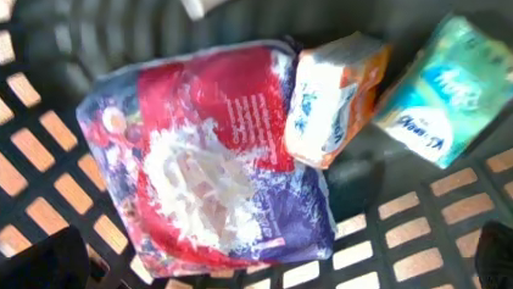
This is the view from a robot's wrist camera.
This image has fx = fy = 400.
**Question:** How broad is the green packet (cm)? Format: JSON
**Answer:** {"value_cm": 5.0}

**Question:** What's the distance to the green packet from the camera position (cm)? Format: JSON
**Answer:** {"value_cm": 21.0}

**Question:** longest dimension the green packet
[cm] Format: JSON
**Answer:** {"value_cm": 7.2}

